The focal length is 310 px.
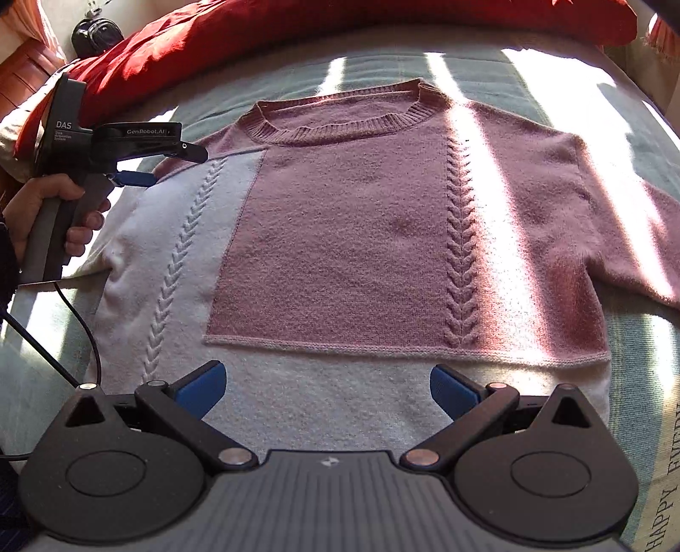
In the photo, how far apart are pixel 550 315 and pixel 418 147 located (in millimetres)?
174

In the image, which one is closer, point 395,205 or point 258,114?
point 395,205

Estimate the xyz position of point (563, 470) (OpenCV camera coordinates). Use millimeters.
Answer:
(47, 36, 43)

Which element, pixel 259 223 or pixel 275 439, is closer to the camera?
pixel 275 439

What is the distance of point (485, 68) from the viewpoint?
303 mm

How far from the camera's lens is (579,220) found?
0.178m

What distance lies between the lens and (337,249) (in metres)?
0.218

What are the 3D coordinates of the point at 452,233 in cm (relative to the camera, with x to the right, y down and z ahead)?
(8.4, -4.0, 20.2)

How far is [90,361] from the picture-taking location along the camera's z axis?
24.5 cm

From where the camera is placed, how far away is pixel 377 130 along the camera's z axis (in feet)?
0.855

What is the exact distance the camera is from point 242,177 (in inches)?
11.26

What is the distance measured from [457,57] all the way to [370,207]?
0.320m

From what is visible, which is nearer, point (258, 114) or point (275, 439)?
point (275, 439)

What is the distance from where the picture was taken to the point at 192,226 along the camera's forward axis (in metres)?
0.272

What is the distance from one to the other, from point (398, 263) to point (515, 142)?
17.5 cm

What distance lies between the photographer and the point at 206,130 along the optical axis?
37.1 centimetres

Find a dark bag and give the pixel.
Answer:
(96, 36)

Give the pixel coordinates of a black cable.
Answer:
[89,333]

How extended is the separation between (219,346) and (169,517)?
7.15 inches
